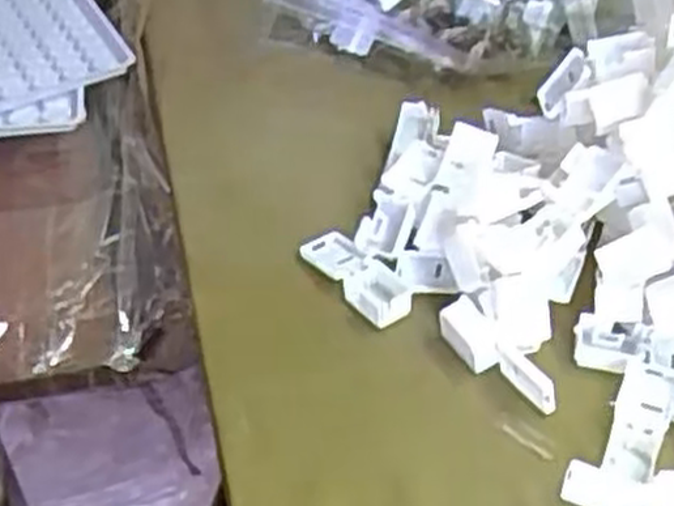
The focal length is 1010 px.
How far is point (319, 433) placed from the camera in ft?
1.185

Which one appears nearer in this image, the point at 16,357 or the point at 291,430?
the point at 291,430

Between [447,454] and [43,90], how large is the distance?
306mm

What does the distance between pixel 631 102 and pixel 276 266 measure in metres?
0.158

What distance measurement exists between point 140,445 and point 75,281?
640mm

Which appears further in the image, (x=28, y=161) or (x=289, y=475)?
(x=28, y=161)

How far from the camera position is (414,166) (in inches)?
16.56

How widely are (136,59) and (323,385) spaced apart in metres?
0.252

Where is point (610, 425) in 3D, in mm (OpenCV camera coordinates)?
(97, 61, 350)

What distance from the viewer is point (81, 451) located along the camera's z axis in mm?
1071

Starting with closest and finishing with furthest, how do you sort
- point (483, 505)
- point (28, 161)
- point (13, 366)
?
point (483, 505) < point (13, 366) < point (28, 161)

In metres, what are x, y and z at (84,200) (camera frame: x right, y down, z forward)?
(-0.124, -0.025, 0.507)

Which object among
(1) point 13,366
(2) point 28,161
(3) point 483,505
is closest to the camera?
(3) point 483,505

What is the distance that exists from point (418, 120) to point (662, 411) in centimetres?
18.3

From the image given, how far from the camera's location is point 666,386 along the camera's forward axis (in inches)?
14.16

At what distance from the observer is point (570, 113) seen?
1.377 feet

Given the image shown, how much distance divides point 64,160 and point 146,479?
0.635 m

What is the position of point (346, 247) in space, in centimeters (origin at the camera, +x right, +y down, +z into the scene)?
(0.4, -0.2, 41.6)

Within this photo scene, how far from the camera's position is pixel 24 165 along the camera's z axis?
529 millimetres

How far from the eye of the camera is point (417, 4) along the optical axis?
511 millimetres

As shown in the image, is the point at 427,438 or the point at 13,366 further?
the point at 13,366

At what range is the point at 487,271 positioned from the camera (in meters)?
0.385

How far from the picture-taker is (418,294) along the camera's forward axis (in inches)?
15.69
